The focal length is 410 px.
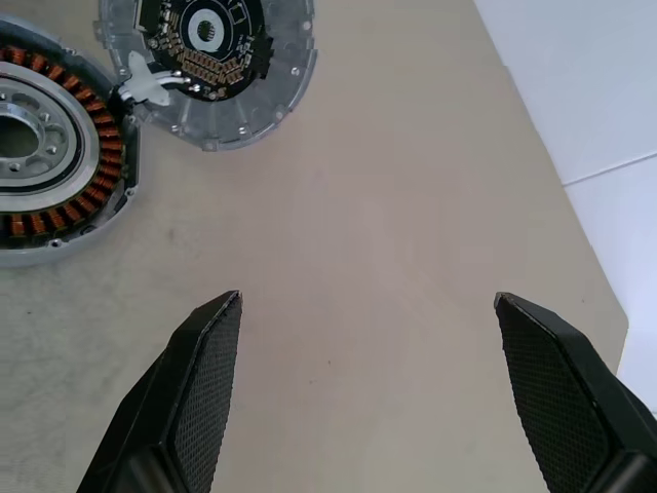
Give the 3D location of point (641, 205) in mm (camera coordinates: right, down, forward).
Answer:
(352, -39, 435)

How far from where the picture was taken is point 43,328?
15.0 centimetres

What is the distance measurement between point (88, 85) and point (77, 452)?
0.143m

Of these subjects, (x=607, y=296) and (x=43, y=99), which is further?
(x=607, y=296)

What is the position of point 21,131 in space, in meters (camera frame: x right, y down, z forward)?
(-0.111, -0.040, 0.145)

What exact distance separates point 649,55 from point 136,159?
0.480 m

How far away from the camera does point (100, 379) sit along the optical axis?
155 mm

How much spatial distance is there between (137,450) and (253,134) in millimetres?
128

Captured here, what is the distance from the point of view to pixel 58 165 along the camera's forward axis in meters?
0.145

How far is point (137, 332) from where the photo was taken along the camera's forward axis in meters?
0.168

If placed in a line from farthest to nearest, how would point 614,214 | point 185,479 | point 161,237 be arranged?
point 614,214 > point 161,237 > point 185,479

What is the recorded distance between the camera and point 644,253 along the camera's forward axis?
1.469ft

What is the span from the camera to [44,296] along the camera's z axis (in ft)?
0.502

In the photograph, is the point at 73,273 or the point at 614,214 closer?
the point at 73,273

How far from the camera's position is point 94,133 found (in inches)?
6.20

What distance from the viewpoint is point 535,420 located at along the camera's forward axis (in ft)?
0.274

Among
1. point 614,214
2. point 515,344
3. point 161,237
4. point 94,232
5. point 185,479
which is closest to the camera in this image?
point 185,479

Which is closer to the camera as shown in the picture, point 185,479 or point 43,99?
point 185,479

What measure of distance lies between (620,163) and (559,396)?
0.478 meters

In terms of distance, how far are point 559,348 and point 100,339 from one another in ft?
0.525

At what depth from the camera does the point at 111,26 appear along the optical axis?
0.156 meters

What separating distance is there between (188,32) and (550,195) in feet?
1.578

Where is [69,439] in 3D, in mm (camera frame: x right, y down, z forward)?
(-91, 72, 142)
